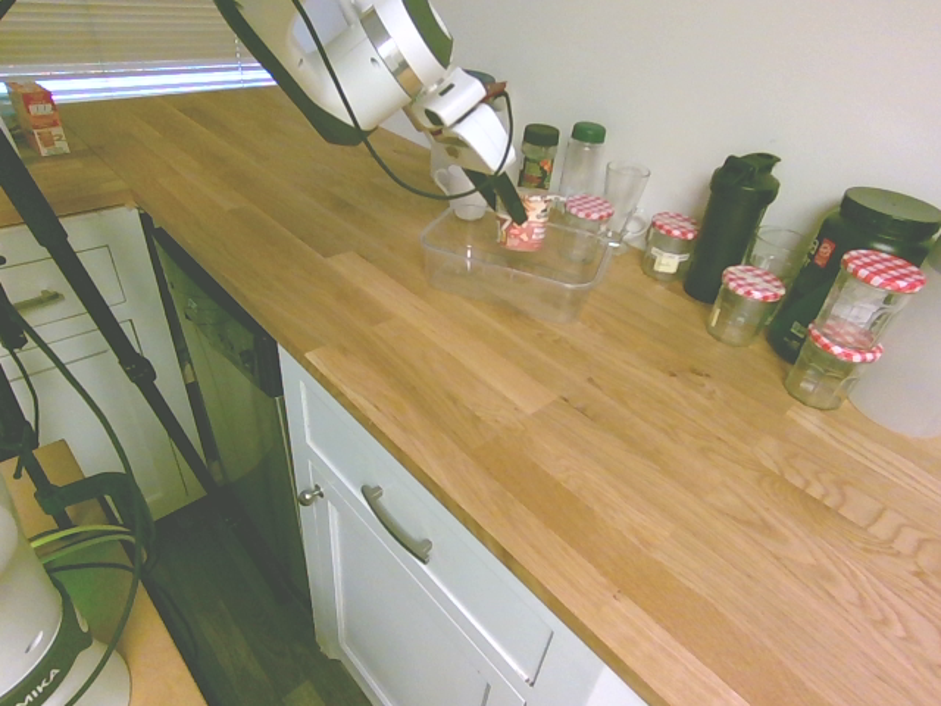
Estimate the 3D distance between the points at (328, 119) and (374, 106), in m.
0.050
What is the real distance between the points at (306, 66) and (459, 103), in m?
0.183
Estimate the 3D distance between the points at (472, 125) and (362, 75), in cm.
14.0
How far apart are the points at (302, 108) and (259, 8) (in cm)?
13.7
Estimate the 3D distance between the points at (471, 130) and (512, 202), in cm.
13.7
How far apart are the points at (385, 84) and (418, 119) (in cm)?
12.0
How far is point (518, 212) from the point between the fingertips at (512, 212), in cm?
3.6
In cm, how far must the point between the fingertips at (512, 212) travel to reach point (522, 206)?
3.8
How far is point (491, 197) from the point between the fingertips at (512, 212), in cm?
3.8
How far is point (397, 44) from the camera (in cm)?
57.3
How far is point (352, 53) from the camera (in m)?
0.581
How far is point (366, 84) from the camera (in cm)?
59.1
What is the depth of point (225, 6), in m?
0.446
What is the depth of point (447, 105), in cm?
65.9
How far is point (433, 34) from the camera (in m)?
0.579
